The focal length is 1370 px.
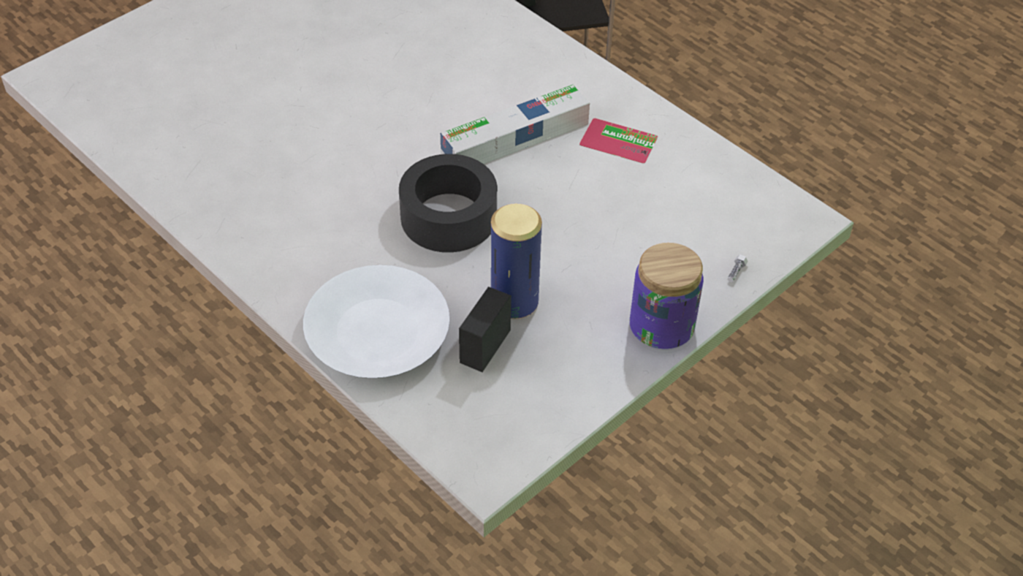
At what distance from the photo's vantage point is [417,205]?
155.4 cm

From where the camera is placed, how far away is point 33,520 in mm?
2280

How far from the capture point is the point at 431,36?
1825 millimetres

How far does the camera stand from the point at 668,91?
3007 millimetres

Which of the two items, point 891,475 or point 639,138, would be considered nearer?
point 639,138

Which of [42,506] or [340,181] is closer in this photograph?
[340,181]

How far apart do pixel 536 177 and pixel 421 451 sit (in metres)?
0.42

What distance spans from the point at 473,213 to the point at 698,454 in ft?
3.24

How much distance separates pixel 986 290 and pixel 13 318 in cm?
184.6

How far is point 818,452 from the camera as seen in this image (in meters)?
2.39

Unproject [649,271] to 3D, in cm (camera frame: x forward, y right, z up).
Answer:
(142.0, 14.3, 1.7)

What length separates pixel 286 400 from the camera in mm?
2448

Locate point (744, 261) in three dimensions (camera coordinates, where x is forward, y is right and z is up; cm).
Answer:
(155.4, 26.3, 3.0)

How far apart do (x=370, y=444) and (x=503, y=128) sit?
89.8 centimetres

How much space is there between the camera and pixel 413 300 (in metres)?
1.51

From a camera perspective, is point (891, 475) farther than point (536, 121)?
Yes

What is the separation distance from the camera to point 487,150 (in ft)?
5.42
